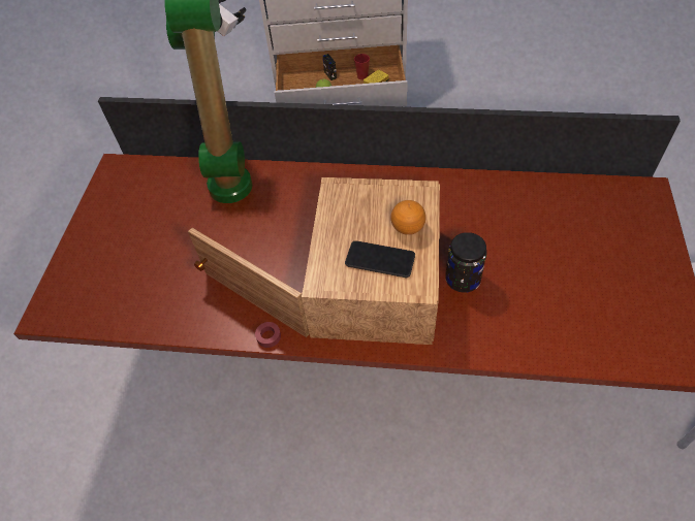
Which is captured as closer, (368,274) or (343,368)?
(368,274)

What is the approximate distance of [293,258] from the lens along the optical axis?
4.967ft

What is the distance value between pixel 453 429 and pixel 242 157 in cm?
115.2

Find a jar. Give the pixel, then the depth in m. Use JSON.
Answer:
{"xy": [466, 262], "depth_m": 1.329}

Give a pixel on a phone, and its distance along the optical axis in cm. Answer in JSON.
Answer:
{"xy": [380, 259], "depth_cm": 127.5}

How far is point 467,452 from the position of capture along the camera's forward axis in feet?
6.553

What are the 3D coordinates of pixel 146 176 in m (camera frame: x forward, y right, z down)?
(1.713, -0.571, -0.237)

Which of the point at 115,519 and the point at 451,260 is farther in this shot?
the point at 115,519

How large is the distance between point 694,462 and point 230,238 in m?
1.625

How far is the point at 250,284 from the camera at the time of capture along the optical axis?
1.354 metres

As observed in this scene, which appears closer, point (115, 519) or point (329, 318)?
point (329, 318)

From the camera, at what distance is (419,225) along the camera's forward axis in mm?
1279

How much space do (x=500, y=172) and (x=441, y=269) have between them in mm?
370

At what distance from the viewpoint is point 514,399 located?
2094 millimetres

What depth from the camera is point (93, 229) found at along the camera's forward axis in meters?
1.608

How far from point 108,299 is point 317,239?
21.75 inches

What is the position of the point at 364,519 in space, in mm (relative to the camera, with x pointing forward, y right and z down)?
(1894, 52, 809)

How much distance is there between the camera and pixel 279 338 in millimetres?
1374

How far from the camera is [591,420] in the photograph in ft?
6.680
